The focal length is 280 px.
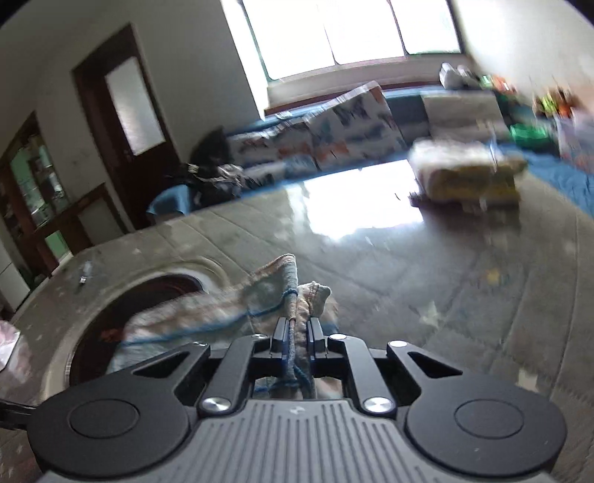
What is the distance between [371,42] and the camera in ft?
6.416

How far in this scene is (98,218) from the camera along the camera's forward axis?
2403mm

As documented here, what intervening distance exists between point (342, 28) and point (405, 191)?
2.587 metres

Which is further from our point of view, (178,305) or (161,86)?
(161,86)

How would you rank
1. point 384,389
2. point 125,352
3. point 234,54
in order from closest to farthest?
point 384,389 → point 125,352 → point 234,54

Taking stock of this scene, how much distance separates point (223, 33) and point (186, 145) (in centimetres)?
95.7

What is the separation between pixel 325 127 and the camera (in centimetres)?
162.5

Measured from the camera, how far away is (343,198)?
0.409 meters

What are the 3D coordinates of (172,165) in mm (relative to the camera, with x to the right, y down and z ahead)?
(-1086, -803, 2147)

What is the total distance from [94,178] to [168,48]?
1502 millimetres

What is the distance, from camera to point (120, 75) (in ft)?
6.043

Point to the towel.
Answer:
[290,294]

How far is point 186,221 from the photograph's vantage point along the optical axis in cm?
53.9

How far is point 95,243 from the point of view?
2.603m

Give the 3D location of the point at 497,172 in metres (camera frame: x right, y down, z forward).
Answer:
(0.247, -0.105, 0.261)

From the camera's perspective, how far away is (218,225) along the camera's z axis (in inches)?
18.34

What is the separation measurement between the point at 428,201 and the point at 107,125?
117.32 inches
